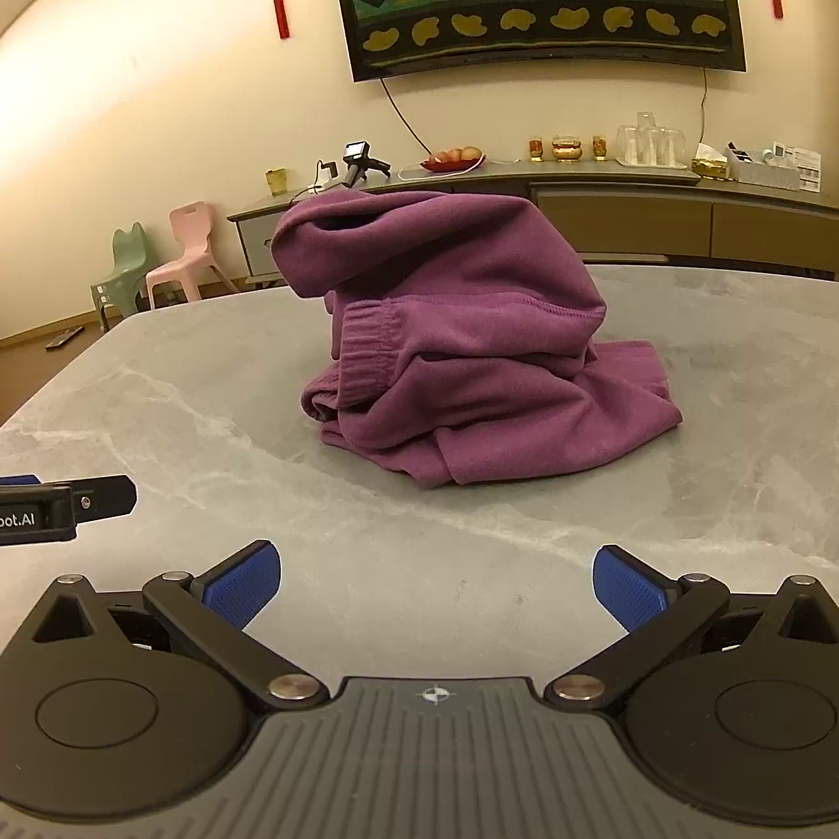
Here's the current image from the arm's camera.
Grasp planning: width of the ribbed cuff at (368,352)? ~32 millimeters
how big is the ribbed cuff at (368,352) lengthwise ~56 millimeters
Which of the ribbed cuff at (368,352) and the red fruit plate at (452,164) is the camera farther from? the red fruit plate
